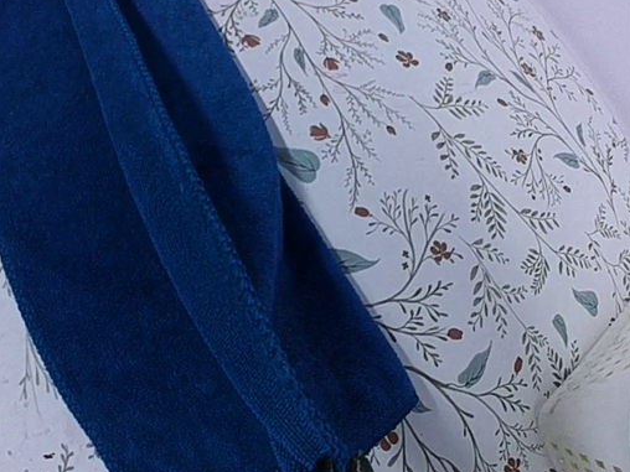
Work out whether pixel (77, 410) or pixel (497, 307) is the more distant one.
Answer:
pixel (497, 307)
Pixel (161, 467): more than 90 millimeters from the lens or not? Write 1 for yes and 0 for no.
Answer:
1
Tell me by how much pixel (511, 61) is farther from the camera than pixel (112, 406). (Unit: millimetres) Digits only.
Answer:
159
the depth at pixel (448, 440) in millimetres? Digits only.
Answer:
198
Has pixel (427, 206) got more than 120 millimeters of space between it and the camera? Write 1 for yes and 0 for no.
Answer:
1
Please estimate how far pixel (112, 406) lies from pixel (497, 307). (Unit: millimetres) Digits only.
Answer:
213
